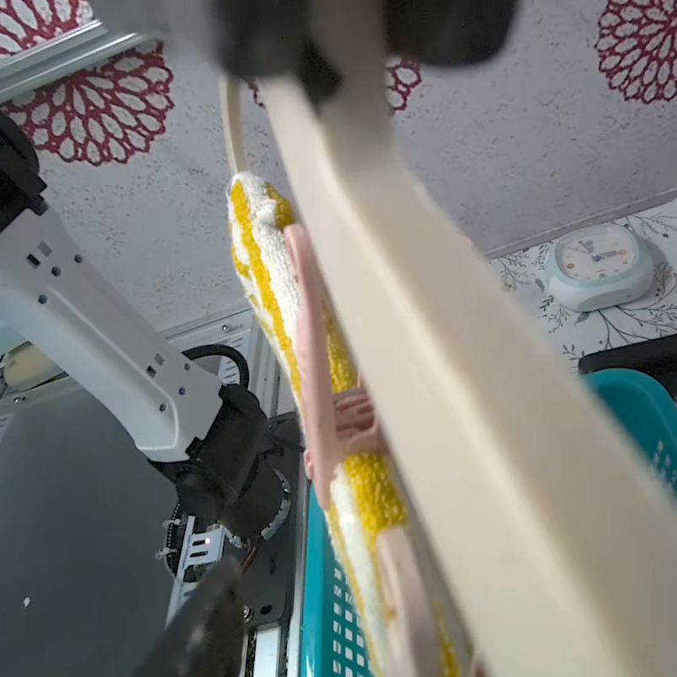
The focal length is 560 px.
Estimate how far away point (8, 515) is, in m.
0.674
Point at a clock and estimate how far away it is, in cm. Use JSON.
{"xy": [595, 266], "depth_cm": 59.8}
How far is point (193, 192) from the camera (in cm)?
69.9
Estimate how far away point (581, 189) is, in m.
0.731
